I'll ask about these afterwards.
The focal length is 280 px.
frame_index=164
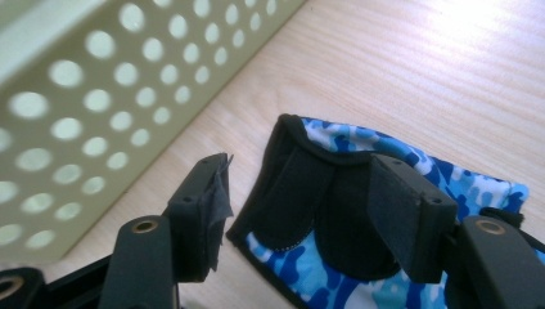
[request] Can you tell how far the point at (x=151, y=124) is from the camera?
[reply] 13.7 centimeters
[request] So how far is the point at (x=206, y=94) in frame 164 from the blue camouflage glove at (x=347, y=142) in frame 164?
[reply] 8.3 centimeters
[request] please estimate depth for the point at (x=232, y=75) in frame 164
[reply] 16.9 centimeters
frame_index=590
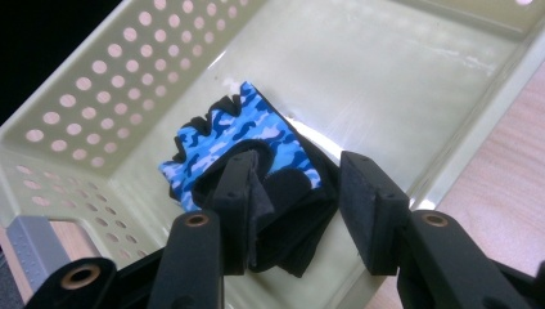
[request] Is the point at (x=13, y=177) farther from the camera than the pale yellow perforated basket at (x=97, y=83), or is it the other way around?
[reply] the pale yellow perforated basket at (x=97, y=83)
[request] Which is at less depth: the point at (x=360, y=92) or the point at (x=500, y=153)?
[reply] the point at (x=500, y=153)
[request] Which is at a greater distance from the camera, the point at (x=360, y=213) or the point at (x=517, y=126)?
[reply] the point at (x=517, y=126)
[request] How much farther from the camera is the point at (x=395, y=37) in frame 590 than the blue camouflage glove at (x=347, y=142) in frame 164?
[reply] 7.6 centimeters
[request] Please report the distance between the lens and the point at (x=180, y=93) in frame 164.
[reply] 14.2 centimeters
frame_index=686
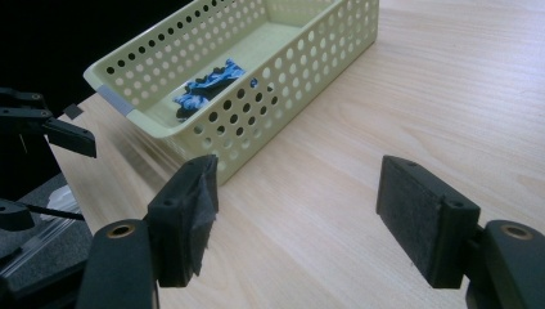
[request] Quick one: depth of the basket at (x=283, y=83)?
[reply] 25.4 centimeters
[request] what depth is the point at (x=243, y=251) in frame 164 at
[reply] 12.2 centimeters
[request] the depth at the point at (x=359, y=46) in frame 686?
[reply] 31.5 centimeters
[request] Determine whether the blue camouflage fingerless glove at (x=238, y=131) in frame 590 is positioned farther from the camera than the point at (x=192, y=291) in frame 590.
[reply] yep
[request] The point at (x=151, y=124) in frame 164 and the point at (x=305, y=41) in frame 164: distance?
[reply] 10.8 centimeters
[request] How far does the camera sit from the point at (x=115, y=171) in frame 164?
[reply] 13.4 centimeters
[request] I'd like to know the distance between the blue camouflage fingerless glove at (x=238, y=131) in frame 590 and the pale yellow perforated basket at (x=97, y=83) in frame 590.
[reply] 10.2 centimeters
